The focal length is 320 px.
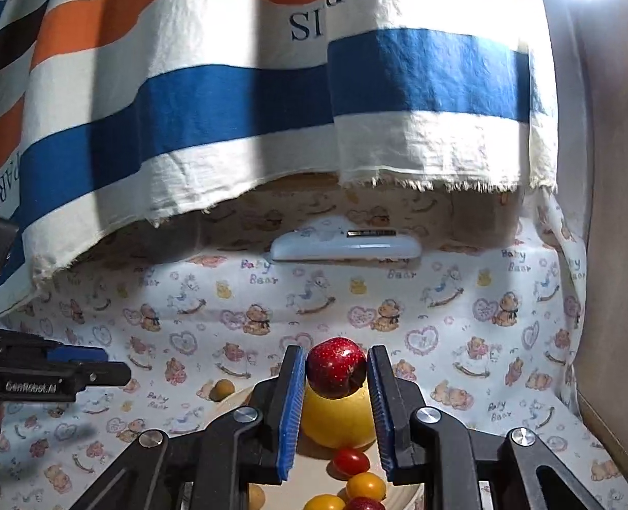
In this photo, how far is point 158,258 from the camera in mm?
320

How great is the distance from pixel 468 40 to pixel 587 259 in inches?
10.33

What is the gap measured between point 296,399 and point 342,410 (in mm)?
138

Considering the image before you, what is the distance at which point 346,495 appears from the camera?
0.609 ft

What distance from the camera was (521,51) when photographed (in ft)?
0.575

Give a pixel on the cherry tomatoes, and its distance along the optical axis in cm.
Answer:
(351, 462), 20.0 cm

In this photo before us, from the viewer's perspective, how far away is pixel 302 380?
0.358 ft

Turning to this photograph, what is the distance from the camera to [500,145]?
198 mm

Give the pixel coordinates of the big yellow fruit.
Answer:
(336,423)

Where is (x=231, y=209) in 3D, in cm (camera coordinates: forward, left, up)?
(41.1, 11.0, 6.1)

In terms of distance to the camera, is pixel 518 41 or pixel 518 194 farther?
pixel 518 194

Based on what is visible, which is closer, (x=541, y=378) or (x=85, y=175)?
(x=85, y=175)

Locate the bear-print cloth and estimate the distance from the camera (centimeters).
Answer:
(465, 338), 29.4 centimeters

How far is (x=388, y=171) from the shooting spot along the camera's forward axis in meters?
0.216

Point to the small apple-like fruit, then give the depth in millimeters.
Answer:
(336, 373), 115 millimeters

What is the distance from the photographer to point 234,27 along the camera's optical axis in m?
0.214

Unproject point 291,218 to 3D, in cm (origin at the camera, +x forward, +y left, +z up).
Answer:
(39.2, 2.8, 4.6)

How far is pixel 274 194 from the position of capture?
413mm

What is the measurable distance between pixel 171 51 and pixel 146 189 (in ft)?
0.396

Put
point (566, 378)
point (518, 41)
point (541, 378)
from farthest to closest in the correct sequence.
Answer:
point (541, 378)
point (566, 378)
point (518, 41)

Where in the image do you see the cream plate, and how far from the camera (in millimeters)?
(403,506), 154 millimeters

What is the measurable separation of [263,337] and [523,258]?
0.941ft
